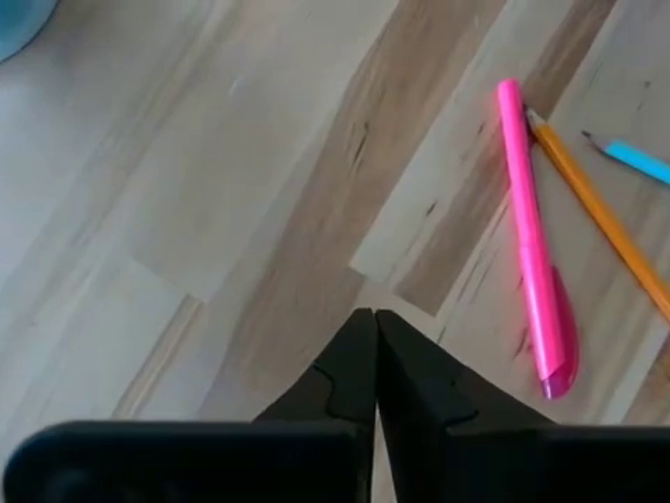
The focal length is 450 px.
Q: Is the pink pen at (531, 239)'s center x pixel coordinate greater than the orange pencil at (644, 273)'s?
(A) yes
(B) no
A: B
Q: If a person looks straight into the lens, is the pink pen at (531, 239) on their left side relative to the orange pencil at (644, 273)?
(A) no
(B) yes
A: A
